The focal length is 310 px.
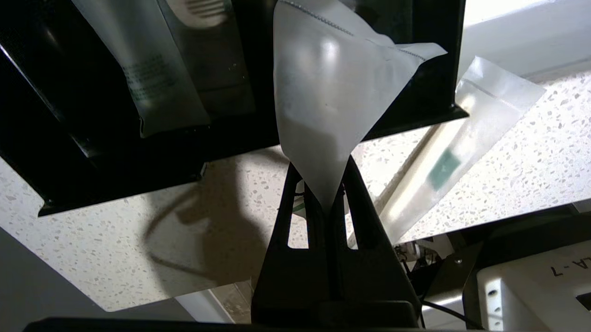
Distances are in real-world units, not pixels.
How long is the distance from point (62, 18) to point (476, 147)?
0.26 meters

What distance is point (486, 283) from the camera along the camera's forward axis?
34.2 cm

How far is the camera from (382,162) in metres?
0.23

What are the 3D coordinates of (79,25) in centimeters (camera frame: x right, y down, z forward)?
(-10.7, -7.0, 15.1)

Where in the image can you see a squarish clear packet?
[324,99]

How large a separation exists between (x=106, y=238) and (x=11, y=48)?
5.91 inches

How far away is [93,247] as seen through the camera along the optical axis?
0.822 ft

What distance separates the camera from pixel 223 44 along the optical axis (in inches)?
6.28

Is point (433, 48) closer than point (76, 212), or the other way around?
point (433, 48)

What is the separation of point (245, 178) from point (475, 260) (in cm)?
30.6

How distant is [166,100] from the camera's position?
167 mm

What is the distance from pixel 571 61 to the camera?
0.19 meters

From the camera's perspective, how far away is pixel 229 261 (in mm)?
273

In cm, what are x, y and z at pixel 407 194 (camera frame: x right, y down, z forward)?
(8.7, 2.2, 23.5)

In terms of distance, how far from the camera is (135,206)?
0.23 m

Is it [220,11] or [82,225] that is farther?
[82,225]

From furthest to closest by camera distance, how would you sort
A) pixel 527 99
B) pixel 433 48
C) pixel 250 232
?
1. pixel 250 232
2. pixel 527 99
3. pixel 433 48

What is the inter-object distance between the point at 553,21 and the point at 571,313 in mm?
270
